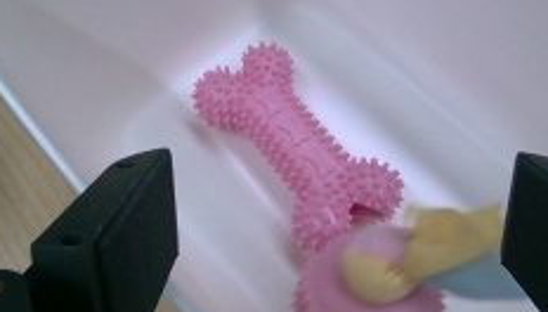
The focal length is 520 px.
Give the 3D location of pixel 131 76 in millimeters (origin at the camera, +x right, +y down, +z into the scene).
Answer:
(-74, -41, 272)

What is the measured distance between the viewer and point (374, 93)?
28.9 cm

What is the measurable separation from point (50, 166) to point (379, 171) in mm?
178

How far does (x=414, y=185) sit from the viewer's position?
267 mm

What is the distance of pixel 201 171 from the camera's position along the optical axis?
10.80 inches

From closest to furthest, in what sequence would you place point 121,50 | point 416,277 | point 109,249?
point 109,249, point 416,277, point 121,50

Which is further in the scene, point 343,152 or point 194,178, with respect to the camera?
point 194,178

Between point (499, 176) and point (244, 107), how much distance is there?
0.138 m

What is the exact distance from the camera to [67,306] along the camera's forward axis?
7.2 centimetres

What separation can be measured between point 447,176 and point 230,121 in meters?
0.117

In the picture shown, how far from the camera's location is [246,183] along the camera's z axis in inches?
10.72

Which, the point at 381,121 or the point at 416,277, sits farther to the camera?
the point at 381,121

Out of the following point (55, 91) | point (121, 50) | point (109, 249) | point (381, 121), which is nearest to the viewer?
point (109, 249)

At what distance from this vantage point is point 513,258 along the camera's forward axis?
0.101 m

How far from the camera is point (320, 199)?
0.236 meters

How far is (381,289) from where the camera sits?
166 mm

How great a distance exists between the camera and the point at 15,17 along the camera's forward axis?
201mm

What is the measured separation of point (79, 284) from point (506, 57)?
22.4cm

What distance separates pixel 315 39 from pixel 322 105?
4.4cm

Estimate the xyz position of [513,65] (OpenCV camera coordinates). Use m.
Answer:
(0.113, -0.043, 0.236)

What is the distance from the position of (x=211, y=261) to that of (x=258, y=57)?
107 mm

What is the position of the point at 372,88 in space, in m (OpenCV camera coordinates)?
(0.056, -0.038, 0.290)

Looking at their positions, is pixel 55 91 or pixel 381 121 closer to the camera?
pixel 55 91
